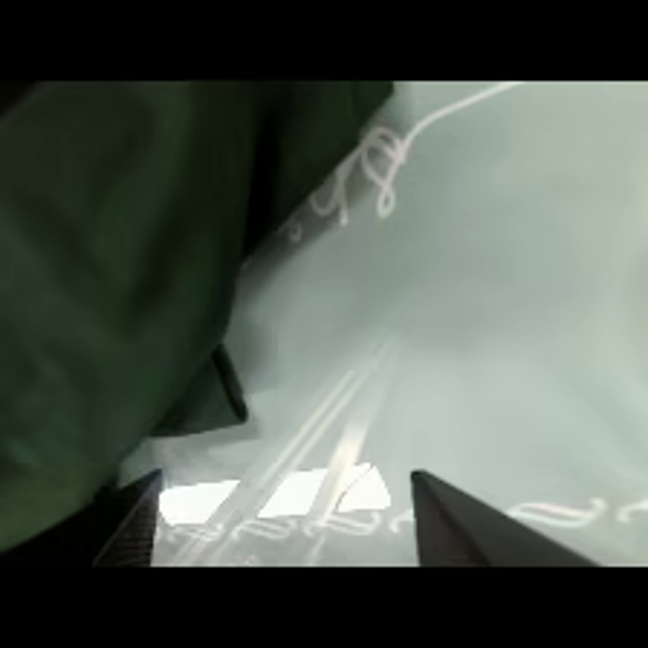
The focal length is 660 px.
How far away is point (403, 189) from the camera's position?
181mm

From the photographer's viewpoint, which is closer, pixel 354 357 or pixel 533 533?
pixel 533 533

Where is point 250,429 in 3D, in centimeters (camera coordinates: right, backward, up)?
(-1.2, -24.9, -2.6)

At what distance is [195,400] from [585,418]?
5.21 inches

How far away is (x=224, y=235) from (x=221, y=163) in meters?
0.022

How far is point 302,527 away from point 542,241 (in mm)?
145

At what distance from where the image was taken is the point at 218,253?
0.689 ft

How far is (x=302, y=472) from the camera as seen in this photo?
0.247m

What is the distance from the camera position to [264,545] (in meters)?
0.276

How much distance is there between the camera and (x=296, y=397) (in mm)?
232

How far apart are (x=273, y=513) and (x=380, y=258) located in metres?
0.120

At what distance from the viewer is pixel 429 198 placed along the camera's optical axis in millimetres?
179

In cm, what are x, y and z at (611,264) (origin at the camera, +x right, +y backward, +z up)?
(8.3, -16.6, 2.4)

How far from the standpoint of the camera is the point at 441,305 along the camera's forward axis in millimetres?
191

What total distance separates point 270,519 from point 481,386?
110 millimetres

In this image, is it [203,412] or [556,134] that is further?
[203,412]

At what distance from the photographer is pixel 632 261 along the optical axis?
164 mm

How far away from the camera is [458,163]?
0.561 feet

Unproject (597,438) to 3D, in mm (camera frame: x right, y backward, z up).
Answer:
(90, -189, -22)

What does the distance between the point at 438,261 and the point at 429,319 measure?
0.018 metres

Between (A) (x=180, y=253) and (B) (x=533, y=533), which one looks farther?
(A) (x=180, y=253)
